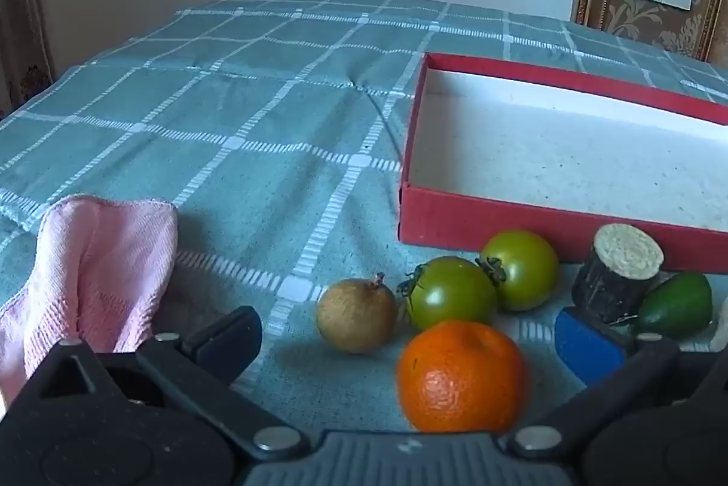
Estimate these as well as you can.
**Question:** If the brown fruit at x=357, y=313 were mistakenly moved to exactly where the green fruit at x=679, y=307 is, would it shift to the right or left?
1) left
2) right
**Answer:** 2)

**Question:** Tap the green fruit at x=679, y=307 on its left side, camera view. Does the green fruit at x=679, y=307 end up farther or closer, relative to the brown fruit at x=357, y=313?
1) farther
2) closer
**Answer:** 1)

